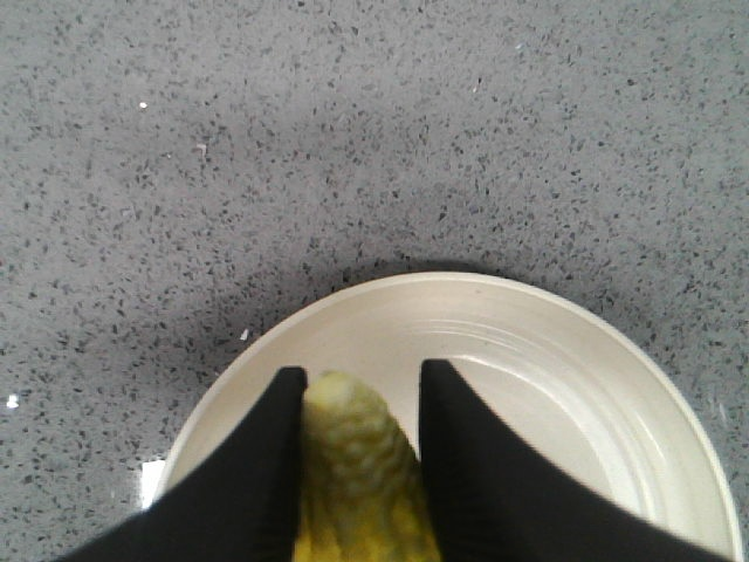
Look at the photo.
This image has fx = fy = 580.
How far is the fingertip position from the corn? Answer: 0.026 m
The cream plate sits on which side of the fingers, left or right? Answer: right
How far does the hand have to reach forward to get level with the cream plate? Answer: 0.080 m
